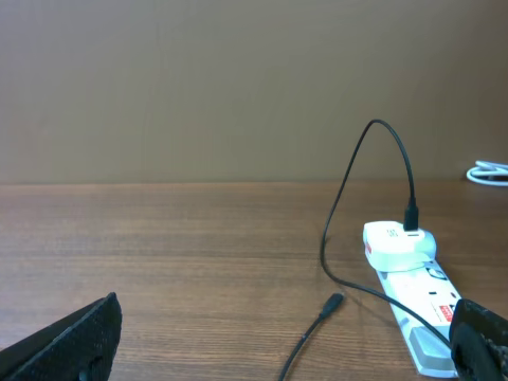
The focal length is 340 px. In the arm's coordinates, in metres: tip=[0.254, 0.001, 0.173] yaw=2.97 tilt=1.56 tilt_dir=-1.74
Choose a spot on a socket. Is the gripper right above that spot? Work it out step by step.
Socket: at (414, 288)
Going straight down, the gripper lands: below the image
Gap right in the image ~ 0.120 m
Gap up in the image ~ 0.187 m
Image right, in the arm's axes = (cos(yaw), sin(yaw)) = (cos(2.97), sin(2.97)) = (-0.985, 0.171)
Image up, in the arm's axes = (-sin(yaw), cos(yaw)) = (-0.171, -0.985)
Move = gap right * image right + gap up * image up = 0.120 * (-0.985, 0.171) + 0.187 * (-0.171, -0.985) = (-0.150, -0.164) m
Target = tip + move = (0.254, 0.001) + (-0.150, -0.164) = (0.104, -0.163) m
Distance to move = sqrt((-0.150)**2 + (-0.164)**2) = 0.222 m
Lined up (within 0.02 m)? 0.222 >= 0.02, so no
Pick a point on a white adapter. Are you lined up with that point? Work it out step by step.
White adapter: at (400, 246)
Going straight down, the gripper lands: below the image
Gap right in the image ~ 0.111 m
Gap up in the image ~ 0.215 m
Image right, in the arm's axes = (cos(yaw), sin(yaw)) = (cos(2.97), sin(2.97)) = (-0.985, 0.171)
Image up, in the arm's axes = (-sin(yaw), cos(yaw)) = (-0.171, -0.985)
Move = gap right * image right + gap up * image up = 0.111 * (-0.985, 0.171) + 0.215 * (-0.171, -0.985) = (-0.146, -0.193) m
Target = tip + move = (0.254, 0.001) + (-0.146, -0.193) = (0.108, -0.192) m
Distance to move = sqrt((-0.146)**2 + (-0.193)**2) = 0.242 m
Lined up (within 0.02 m)? 0.242 >= 0.02, so no
